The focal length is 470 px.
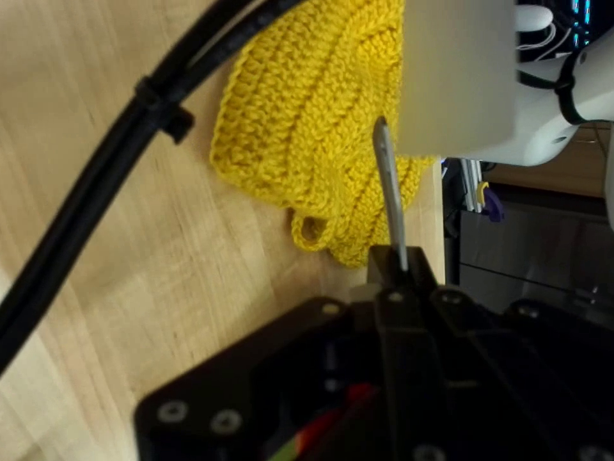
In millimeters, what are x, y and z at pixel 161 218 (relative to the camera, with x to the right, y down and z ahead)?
(-75, -6, 245)

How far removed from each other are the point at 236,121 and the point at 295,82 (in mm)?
37

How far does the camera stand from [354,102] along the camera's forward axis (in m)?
0.27

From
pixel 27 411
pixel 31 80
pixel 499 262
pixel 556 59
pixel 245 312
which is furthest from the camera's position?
pixel 499 262

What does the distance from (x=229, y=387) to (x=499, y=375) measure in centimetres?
5.2

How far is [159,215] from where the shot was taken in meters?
0.24

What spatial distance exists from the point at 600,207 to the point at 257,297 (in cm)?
280.4

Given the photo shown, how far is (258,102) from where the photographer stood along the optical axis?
9.08 inches

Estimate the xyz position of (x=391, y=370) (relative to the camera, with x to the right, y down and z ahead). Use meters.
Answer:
(0.016, 0.027, 0.091)

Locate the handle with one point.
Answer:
(390,186)

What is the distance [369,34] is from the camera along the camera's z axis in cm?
29.1

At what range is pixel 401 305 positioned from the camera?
124 millimetres

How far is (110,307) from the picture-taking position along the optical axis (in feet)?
0.77

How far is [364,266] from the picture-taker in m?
0.36

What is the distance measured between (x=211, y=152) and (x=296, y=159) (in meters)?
0.04

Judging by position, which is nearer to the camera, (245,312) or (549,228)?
(245,312)

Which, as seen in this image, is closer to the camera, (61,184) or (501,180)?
(61,184)

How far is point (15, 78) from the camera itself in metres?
0.19
